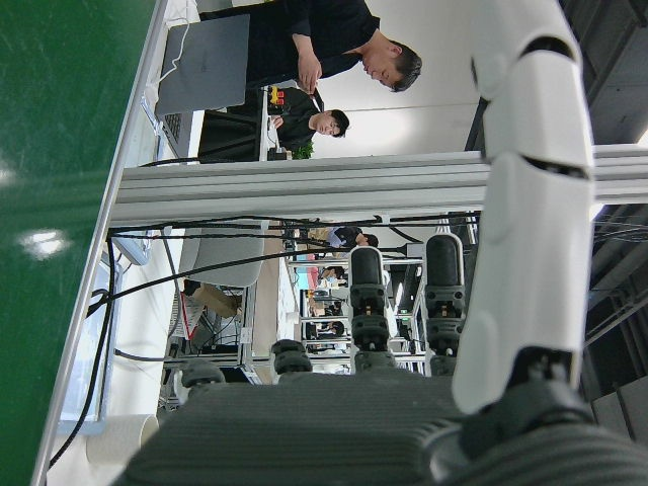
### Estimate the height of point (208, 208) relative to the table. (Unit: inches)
~1.2 inches

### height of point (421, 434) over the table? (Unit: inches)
~6.4 inches

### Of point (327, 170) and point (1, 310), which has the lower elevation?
point (1, 310)

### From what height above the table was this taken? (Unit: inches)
~5.9 inches

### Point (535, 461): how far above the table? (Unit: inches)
~6.9 inches

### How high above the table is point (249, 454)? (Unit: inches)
~5.4 inches

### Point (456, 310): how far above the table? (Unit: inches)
~8.2 inches

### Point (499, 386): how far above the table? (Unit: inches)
~6.8 inches

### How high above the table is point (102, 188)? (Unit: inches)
~0.0 inches

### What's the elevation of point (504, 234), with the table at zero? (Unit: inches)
~6.9 inches

